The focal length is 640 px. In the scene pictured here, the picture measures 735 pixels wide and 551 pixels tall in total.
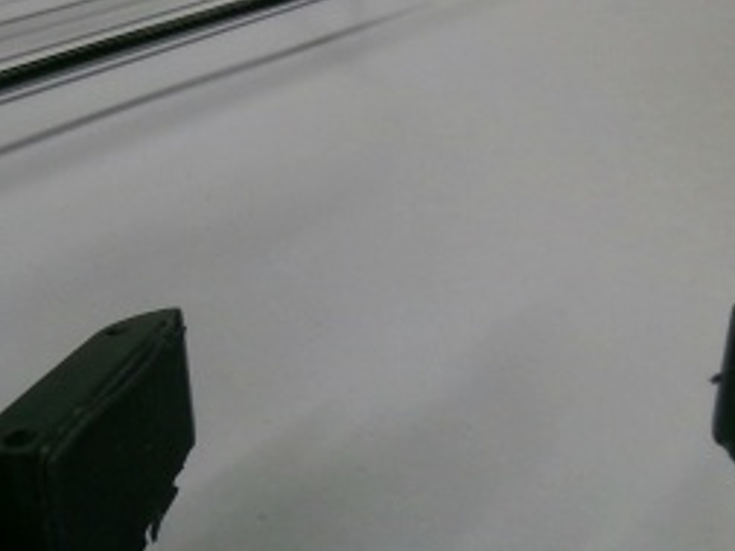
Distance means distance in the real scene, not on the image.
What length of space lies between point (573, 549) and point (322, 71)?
159mm

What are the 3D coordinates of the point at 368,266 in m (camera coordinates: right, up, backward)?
(0.000, 0.002, -0.162)

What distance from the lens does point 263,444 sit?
0.131 m

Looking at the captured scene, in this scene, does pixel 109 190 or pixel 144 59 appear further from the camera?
pixel 144 59

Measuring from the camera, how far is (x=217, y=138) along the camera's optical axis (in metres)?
0.186

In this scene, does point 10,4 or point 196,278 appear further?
point 10,4

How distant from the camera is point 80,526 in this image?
6.3 cm

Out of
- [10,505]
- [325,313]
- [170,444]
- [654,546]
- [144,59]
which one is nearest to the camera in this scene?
[10,505]

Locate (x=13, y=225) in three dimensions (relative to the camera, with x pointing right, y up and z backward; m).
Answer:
(-0.088, 0.012, -0.161)

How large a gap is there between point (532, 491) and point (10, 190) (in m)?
0.148

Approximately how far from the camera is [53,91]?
191 mm

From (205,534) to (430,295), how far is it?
0.247 ft

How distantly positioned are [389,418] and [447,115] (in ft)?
0.348

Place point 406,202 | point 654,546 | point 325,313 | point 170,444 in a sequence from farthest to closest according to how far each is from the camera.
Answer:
1. point 406,202
2. point 325,313
3. point 654,546
4. point 170,444

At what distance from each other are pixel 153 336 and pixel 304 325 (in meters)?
0.072

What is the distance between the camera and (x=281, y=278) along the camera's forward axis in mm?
158

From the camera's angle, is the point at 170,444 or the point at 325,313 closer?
the point at 170,444

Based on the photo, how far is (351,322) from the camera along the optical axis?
0.497 feet

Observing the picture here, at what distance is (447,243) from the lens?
169 mm

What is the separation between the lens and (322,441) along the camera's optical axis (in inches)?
5.22

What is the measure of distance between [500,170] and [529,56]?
2.45 inches

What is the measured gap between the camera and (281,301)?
0.503ft

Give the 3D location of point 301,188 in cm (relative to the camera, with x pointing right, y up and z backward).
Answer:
(-1.8, 2.4, -17.7)
